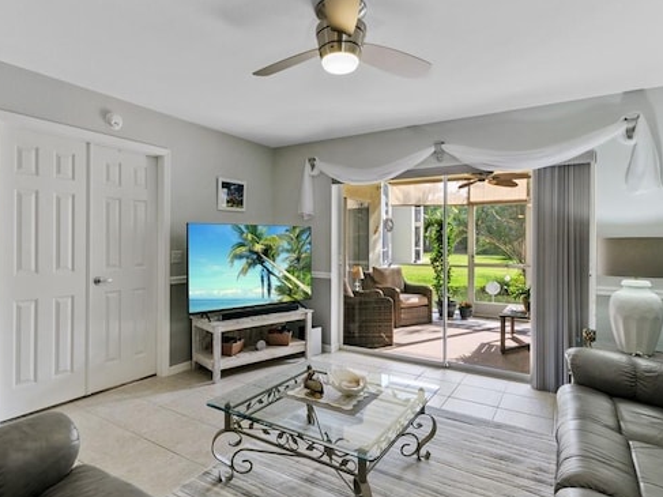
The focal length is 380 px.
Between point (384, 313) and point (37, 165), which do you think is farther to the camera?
point (384, 313)

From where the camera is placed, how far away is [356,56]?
183 cm

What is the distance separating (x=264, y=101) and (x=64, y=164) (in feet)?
5.43

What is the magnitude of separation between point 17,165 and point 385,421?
2982mm

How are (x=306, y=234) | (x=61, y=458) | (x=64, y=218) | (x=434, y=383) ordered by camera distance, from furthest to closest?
(x=306, y=234) > (x=434, y=383) > (x=64, y=218) > (x=61, y=458)

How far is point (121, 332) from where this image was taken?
127 inches

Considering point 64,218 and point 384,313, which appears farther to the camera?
point 384,313

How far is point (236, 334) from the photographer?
3.96 metres

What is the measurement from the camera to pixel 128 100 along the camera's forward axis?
3.15 meters

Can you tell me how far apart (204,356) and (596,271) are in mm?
3392

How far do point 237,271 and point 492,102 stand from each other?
276cm

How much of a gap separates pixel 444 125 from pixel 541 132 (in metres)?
0.84

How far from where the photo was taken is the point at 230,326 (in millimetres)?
3489

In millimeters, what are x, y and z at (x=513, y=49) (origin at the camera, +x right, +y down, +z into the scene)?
(1113, -1221, 2460)

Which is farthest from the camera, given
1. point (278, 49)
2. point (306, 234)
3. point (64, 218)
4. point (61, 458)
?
point (306, 234)

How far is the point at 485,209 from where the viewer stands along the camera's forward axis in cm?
470

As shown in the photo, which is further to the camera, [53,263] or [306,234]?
[306,234]

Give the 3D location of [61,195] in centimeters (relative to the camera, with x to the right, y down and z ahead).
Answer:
(-209, -41, 283)

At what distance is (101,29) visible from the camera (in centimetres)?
211

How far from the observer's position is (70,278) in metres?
2.87

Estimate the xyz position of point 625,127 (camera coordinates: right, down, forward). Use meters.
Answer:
(2.21, -0.91, 3.06)

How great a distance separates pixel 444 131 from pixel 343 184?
1248 mm

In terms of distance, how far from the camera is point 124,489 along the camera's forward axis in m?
1.23
